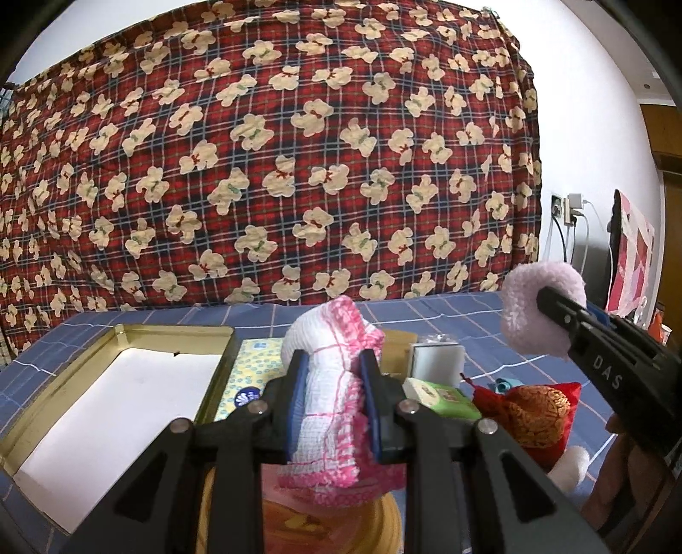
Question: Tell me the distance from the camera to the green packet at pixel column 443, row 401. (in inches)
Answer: about 7.5 inches

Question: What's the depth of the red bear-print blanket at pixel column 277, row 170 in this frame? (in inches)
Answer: about 16.5 inches

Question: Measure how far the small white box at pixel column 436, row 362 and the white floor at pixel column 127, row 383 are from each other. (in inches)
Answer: about 13.9 inches

